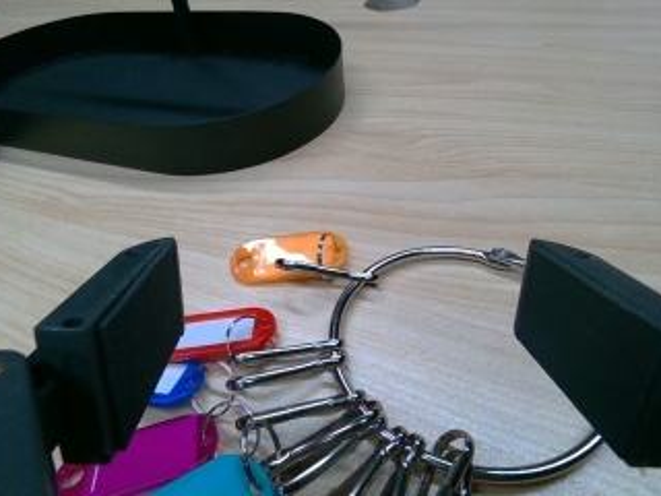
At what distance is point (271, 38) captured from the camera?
12.83 inches

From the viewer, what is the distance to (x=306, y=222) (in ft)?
0.66

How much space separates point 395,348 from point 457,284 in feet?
0.12

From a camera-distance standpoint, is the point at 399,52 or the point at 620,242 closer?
the point at 620,242

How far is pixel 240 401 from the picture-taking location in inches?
5.53

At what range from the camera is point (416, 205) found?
203mm

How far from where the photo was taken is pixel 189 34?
1.105ft

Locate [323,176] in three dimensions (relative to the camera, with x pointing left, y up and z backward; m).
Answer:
(0.004, 0.036, -0.226)

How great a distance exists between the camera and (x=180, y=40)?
0.35 meters

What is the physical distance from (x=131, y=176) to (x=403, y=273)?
0.16 m

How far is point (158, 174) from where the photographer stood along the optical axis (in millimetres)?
240

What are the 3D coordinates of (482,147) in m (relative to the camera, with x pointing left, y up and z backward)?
(-0.077, 0.051, -0.231)

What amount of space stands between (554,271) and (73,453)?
8.8 cm

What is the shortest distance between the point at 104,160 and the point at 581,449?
257 mm

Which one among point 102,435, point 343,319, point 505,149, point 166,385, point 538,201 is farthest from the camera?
point 505,149

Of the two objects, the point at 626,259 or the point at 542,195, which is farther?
the point at 542,195

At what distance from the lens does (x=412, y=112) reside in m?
0.26

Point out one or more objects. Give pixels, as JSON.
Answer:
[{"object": "large metal key ring", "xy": [453, 362]}]
